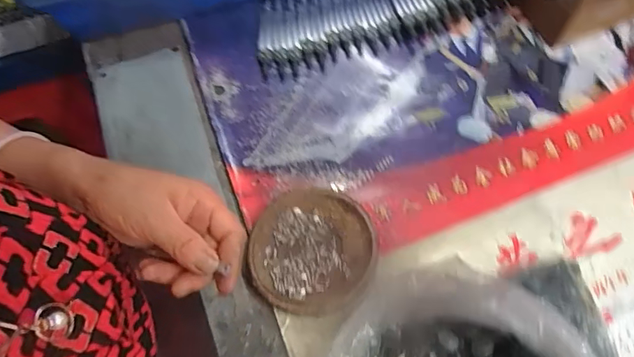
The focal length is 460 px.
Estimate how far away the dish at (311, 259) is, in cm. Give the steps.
Edges: (245, 253), (377, 253)
Real size ≈ 12.3 cm
Size in pixels = 377 − 245 = 132 px
Distance from the camera = focal length × real size / size in pixels = 460 × 12.3 / 132 = 42.9 cm
